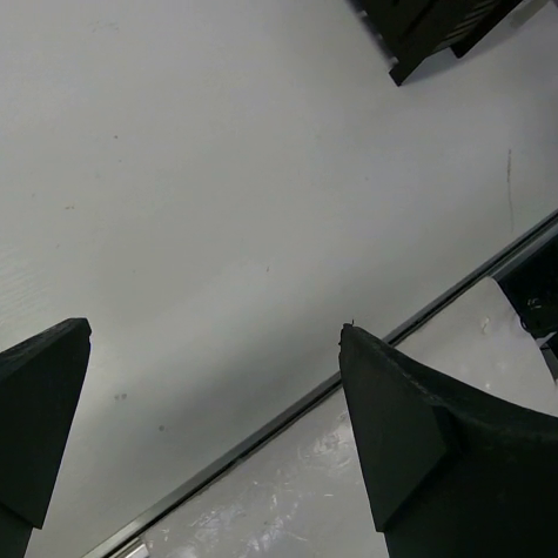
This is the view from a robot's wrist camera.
Only counting the approach direction, the organiser located at (430,24) is forward of the fingertip plane by 379 mm.
Laterally, the organiser located at (430,24) lies away from the gripper tips by 191 mm to the right.
